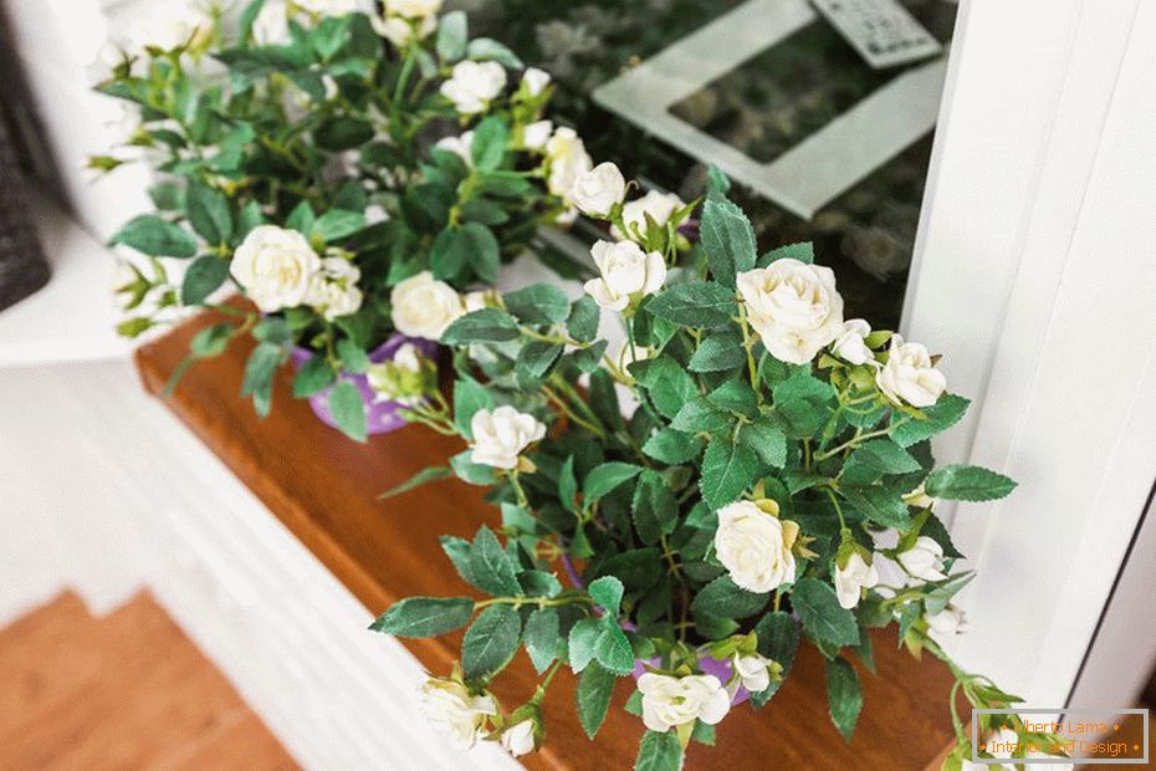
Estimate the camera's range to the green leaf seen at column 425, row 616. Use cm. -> 89.2 cm
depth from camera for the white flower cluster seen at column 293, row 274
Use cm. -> 99.4 cm
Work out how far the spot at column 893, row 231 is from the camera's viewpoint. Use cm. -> 100.2 cm
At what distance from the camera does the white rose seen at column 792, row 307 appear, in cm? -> 79.5 cm
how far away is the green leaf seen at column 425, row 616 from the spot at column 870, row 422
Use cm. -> 21.4 cm
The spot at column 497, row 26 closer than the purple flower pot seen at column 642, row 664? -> no
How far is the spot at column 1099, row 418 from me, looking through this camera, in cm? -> 87.9 cm
